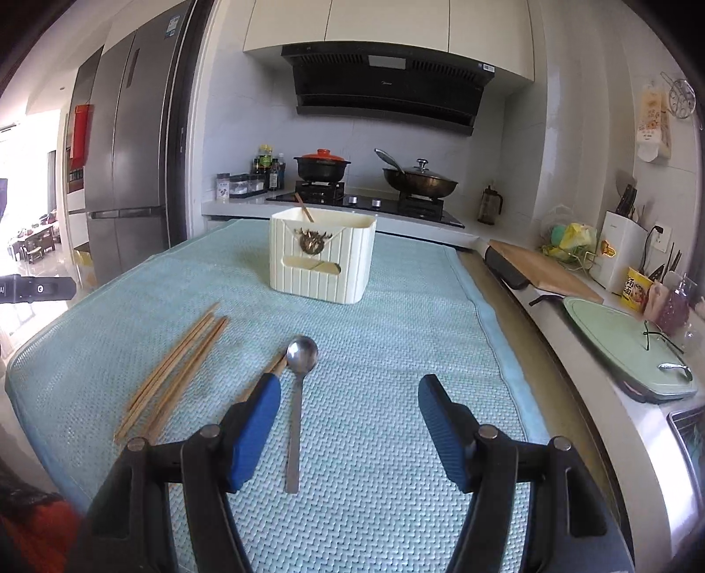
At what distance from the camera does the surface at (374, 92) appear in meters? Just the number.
0.952
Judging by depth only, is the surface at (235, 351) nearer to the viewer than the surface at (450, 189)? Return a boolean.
True
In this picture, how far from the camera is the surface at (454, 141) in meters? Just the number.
1.110
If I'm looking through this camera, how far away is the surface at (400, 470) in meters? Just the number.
0.191
